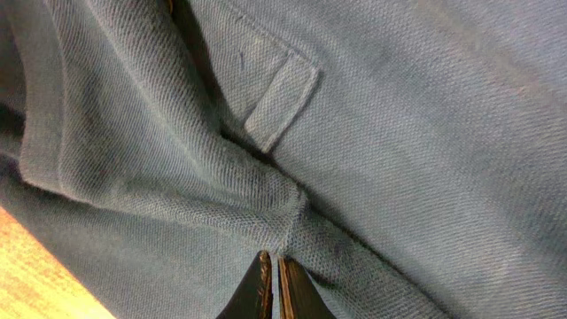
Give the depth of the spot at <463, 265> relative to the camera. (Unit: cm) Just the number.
9.3
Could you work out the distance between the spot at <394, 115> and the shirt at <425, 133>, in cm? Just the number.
1.1
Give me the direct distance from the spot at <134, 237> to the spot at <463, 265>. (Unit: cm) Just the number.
12.8
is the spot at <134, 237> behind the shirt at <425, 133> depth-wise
yes
